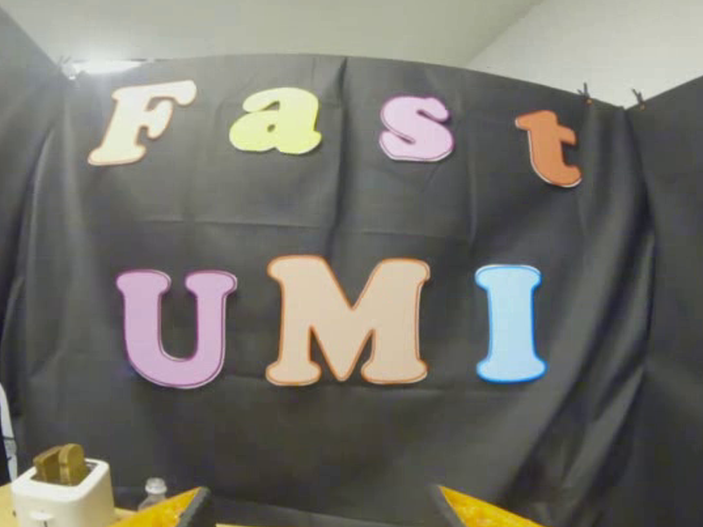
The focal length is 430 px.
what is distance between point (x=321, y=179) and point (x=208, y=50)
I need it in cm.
About 113 centimeters apart.
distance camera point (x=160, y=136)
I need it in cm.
104 centimeters.
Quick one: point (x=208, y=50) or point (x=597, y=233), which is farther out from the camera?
Point (x=208, y=50) is deeper.
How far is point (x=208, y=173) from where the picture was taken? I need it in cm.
About 102 centimeters from the camera.
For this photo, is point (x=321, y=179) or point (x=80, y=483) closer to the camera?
Point (x=80, y=483) is nearer.
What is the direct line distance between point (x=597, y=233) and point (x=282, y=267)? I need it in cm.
About 84 centimeters.
